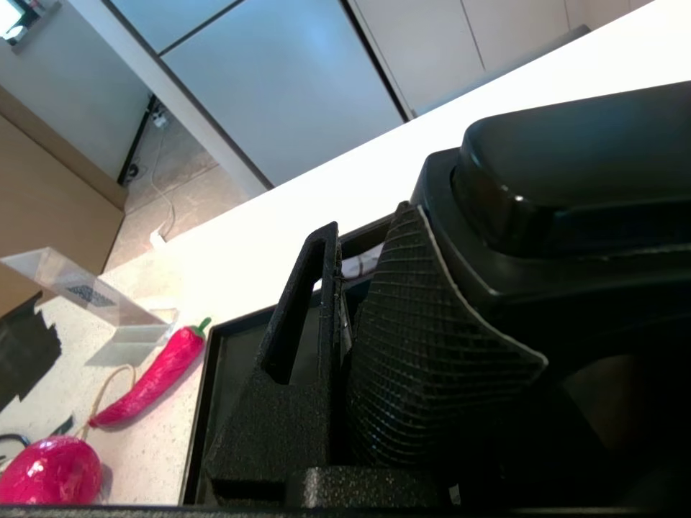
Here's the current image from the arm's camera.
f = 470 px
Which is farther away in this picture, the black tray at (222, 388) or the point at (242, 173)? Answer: point at (242, 173)
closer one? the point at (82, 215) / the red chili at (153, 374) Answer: red chili at (153, 374)
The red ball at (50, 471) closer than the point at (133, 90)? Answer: Yes.
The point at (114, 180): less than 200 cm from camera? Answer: No.
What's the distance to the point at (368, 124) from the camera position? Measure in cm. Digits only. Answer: 185.2
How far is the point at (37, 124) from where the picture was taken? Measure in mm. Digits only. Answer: 2749
